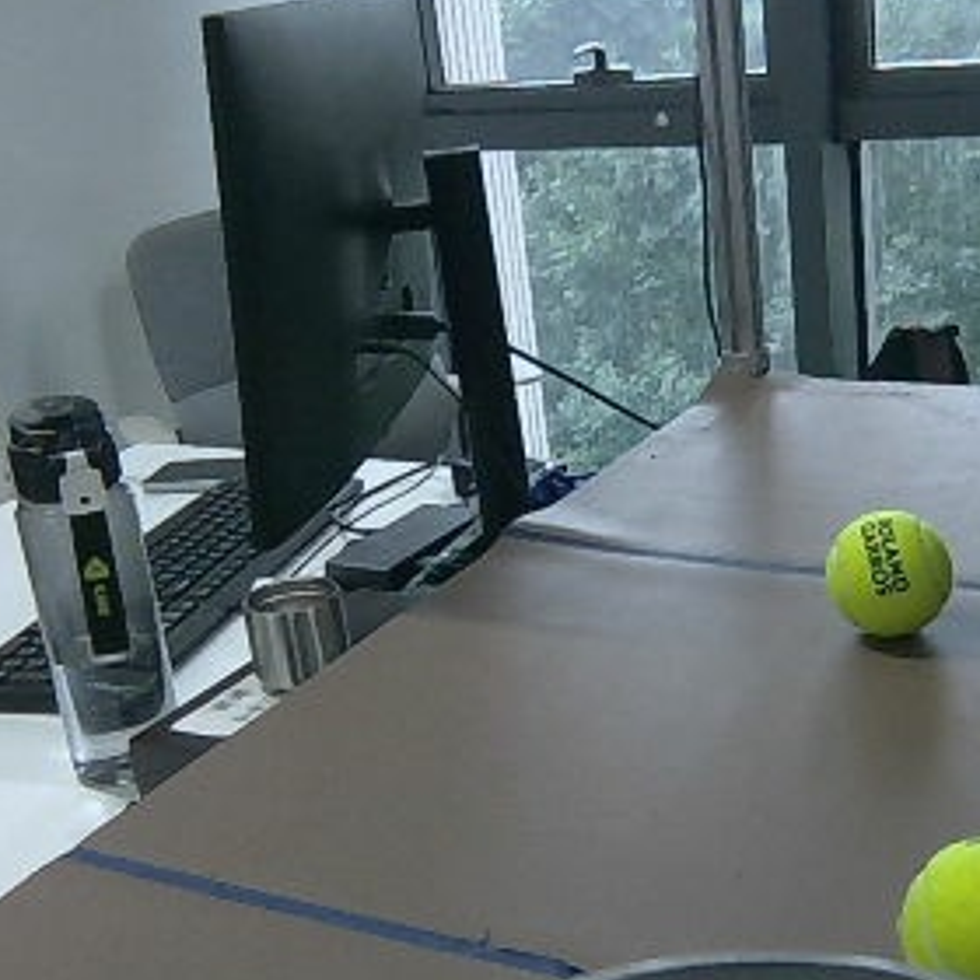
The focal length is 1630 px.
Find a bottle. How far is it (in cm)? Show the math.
Location: (78, 530)
Edge pixels: (49, 395), (129, 754)
Size in the image = √((129 - 49)² + (754 - 395)²) = 368 px
True size ≈ 22.2 cm
Distance from the camera = focal length × true size / size in the image = 1630 × 22.2 / 368 = 98.3 cm
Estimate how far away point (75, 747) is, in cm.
99.8
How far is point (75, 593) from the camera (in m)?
0.960
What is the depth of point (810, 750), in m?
0.781
